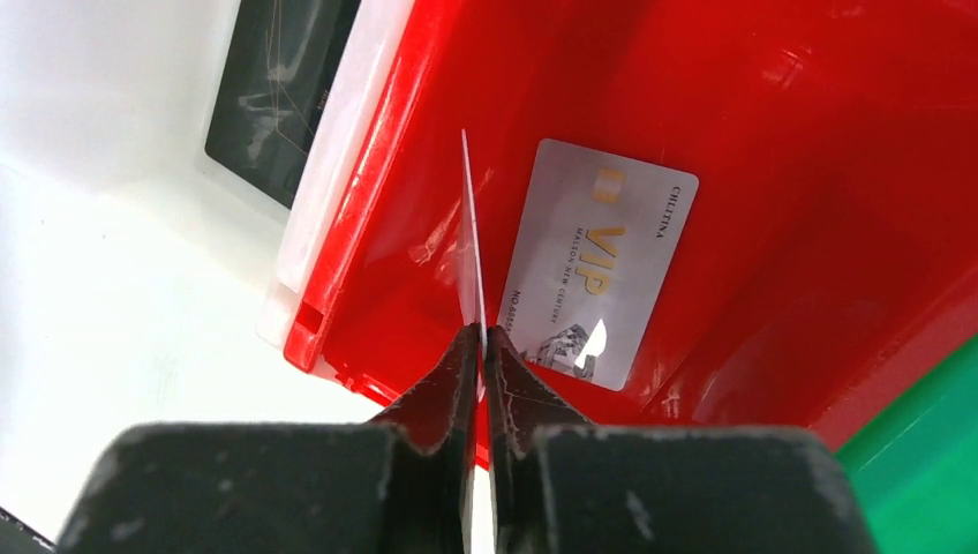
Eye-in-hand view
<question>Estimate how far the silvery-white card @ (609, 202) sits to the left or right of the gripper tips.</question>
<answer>44 mm to the right.</answer>
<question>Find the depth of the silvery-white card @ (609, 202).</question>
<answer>Estimated at 171 mm.</answer>
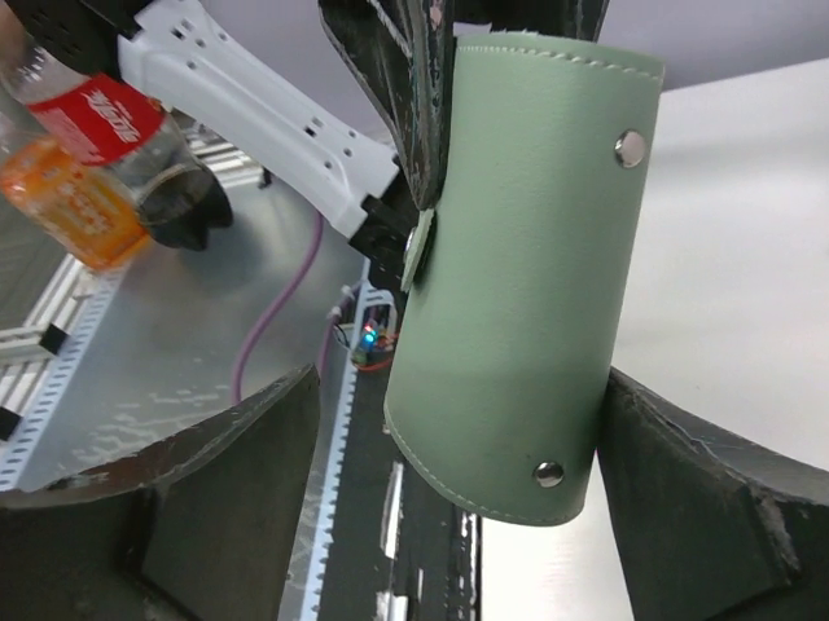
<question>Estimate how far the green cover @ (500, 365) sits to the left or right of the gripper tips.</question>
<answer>10 mm to the right.</answer>
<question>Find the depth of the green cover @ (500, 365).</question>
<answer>Estimated at 116 mm.</answer>
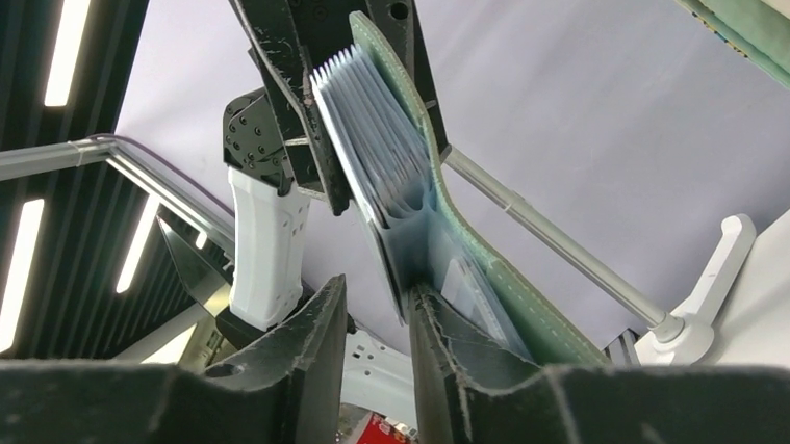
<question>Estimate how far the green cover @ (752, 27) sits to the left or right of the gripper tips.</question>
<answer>230 mm to the right.</answer>
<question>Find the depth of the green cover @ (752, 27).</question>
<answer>Estimated at 275 mm.</answer>
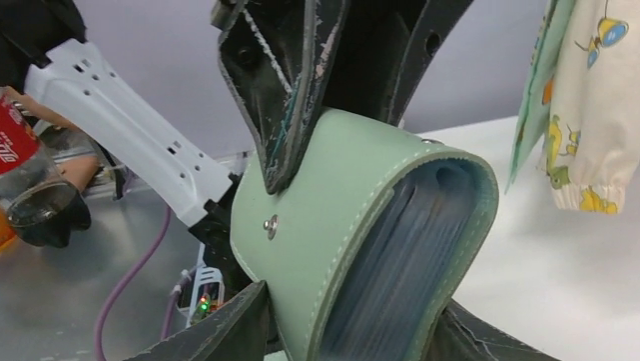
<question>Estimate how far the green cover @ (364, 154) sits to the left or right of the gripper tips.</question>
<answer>6 mm to the right.</answer>
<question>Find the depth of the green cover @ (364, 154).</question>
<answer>Estimated at 109 mm.</answer>
